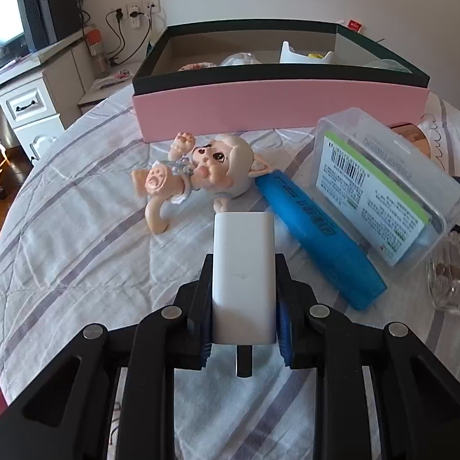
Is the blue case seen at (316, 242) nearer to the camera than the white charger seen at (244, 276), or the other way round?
the white charger

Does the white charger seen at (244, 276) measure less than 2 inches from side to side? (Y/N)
Y

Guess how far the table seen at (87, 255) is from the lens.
5.3 inches

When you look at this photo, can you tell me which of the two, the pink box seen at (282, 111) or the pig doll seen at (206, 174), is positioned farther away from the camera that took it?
the pink box

